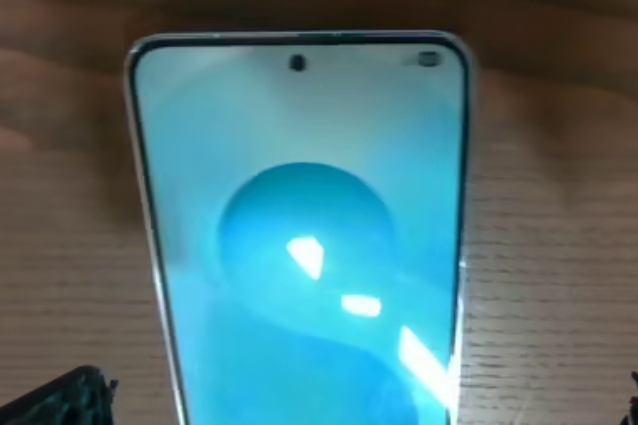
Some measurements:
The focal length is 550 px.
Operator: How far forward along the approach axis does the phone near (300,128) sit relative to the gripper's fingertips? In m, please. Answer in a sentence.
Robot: For the fingertips to be even with the phone, the arm must advance 0.037 meters.
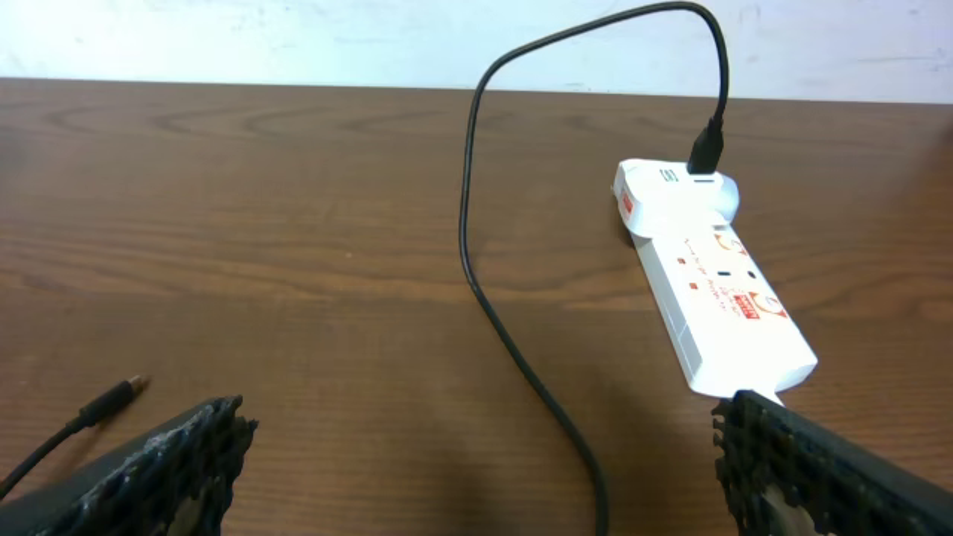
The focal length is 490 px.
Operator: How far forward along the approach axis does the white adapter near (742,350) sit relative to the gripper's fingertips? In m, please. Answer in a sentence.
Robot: For the fingertips to be even with the white adapter, the arm must advance 0.126 meters.
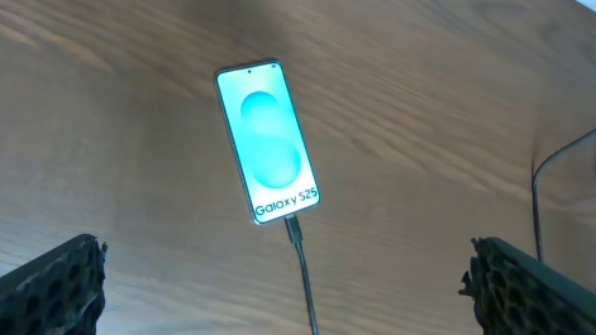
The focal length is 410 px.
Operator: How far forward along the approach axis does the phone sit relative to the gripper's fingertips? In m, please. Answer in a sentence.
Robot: For the fingertips to be even with the phone, the arm must advance 0.267 meters.
